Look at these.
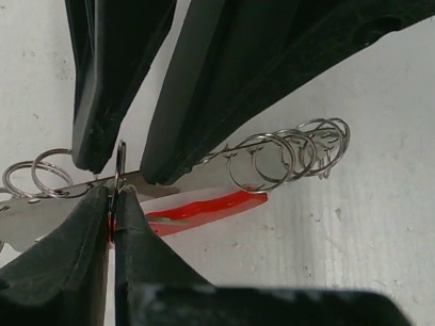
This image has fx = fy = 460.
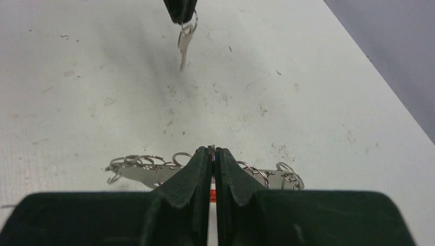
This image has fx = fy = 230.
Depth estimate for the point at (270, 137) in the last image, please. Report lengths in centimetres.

32.5 centimeters

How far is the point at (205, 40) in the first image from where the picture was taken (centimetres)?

12.5 centimeters

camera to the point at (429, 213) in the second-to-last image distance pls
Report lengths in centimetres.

24.6 centimeters

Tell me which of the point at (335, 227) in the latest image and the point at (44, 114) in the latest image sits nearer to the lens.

the point at (335, 227) in the latest image

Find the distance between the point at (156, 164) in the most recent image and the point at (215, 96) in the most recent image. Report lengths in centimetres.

13.0 centimeters

